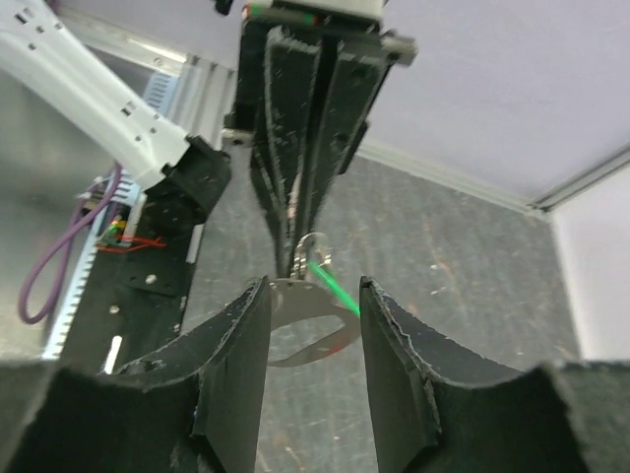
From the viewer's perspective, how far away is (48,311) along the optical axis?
1.510 ft

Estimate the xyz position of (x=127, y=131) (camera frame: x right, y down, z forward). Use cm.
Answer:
(-17.9, -10.0, 40.7)

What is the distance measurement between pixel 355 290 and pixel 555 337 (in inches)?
16.08

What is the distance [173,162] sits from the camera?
431 mm

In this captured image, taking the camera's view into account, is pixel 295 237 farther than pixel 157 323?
No

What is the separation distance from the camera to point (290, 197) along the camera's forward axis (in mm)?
211

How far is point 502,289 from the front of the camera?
2.487 feet

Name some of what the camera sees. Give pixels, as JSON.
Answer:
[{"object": "keyring", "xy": [298, 299]}, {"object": "green key", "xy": [335, 288]}]

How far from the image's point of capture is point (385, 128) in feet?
2.663

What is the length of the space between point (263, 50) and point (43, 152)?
47.5cm

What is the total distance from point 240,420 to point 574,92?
806mm

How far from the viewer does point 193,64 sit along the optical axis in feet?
2.284

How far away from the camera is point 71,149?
55.3 cm

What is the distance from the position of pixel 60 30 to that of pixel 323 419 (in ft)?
1.643

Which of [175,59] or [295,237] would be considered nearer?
[295,237]

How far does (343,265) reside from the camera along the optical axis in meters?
0.644

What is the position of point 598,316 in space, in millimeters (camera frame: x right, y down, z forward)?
(534, 151, 788)

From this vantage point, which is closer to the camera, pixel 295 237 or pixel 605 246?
pixel 295 237
